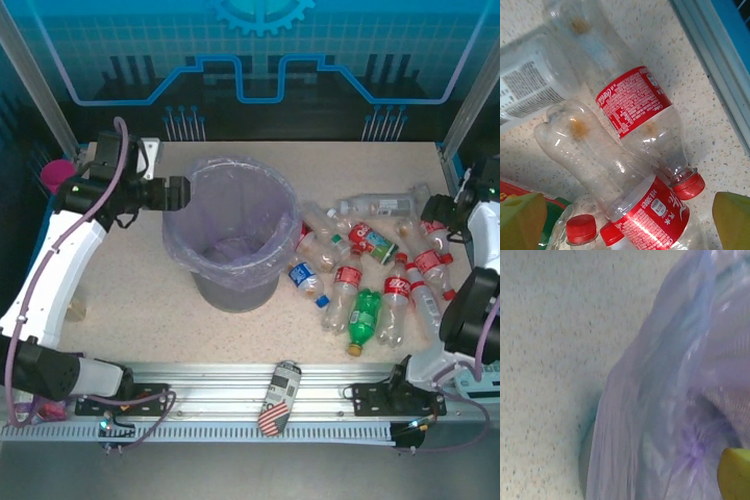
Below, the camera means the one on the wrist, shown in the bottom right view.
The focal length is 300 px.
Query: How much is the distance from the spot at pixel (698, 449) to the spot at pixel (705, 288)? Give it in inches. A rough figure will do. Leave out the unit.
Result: 13
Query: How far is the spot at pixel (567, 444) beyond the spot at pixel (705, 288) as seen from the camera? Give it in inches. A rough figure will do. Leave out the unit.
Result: 10
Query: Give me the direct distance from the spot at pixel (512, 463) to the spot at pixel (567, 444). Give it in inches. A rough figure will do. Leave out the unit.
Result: 3
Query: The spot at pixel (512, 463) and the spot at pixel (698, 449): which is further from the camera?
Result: spot at pixel (698, 449)
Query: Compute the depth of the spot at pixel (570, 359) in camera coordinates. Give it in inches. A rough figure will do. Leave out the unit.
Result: 15
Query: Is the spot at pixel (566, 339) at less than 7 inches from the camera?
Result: No
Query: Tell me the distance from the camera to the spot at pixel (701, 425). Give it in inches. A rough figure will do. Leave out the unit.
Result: 16
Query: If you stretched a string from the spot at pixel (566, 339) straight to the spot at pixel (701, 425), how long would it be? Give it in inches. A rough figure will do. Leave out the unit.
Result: 8
